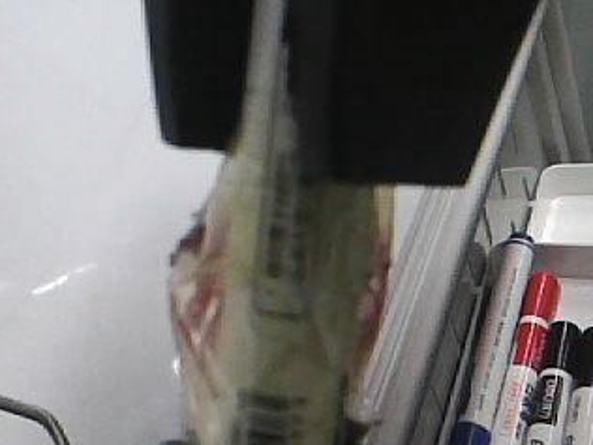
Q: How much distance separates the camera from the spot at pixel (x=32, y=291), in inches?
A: 8.6 in
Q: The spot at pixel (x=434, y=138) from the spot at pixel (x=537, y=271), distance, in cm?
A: 39.4 cm
